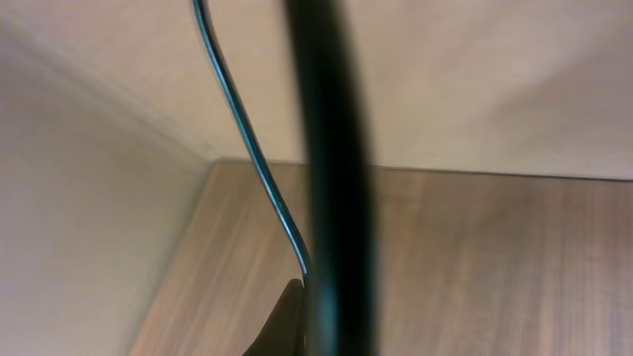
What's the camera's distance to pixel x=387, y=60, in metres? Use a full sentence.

The distance between the lens and pixel x=387, y=60 is 0.215 m.

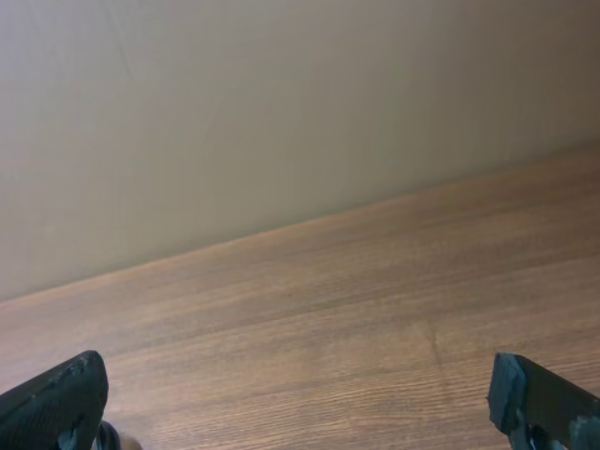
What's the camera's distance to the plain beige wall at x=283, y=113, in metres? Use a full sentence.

The distance between the lens and the plain beige wall at x=283, y=113 is 0.575 m.

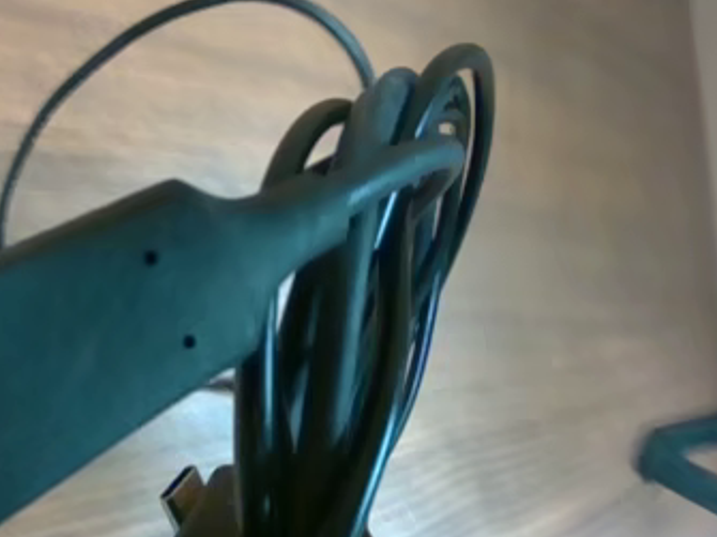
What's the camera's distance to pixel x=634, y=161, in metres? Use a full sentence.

The distance between the lens and pixel x=634, y=161 is 0.701 m.

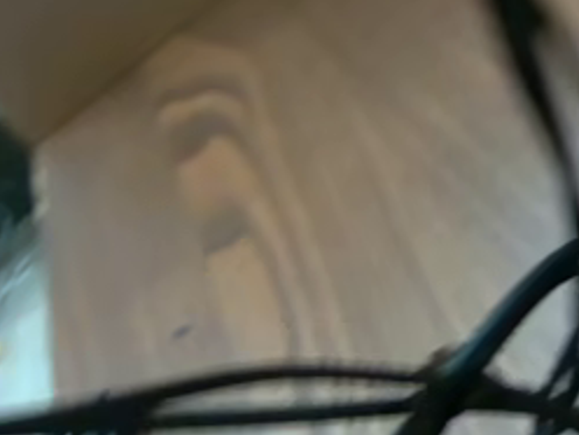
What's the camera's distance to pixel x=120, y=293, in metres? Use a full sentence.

The distance between the lens and pixel x=120, y=293 is 0.591 m.

